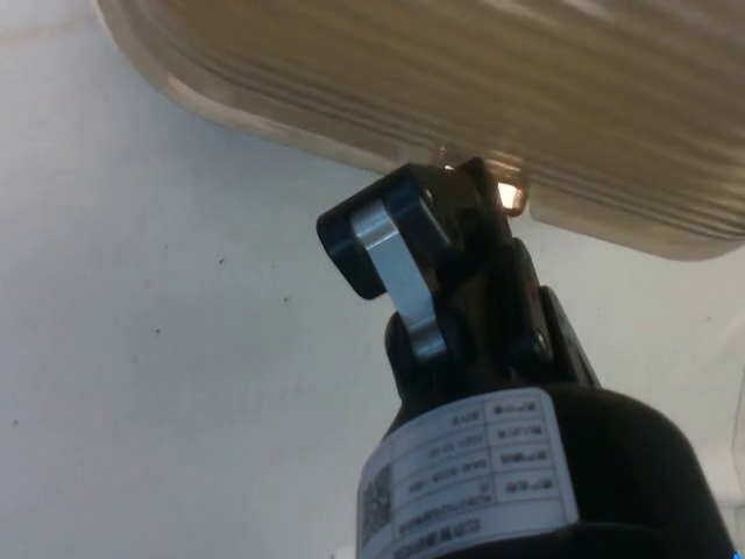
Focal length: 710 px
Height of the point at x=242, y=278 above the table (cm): 0.0
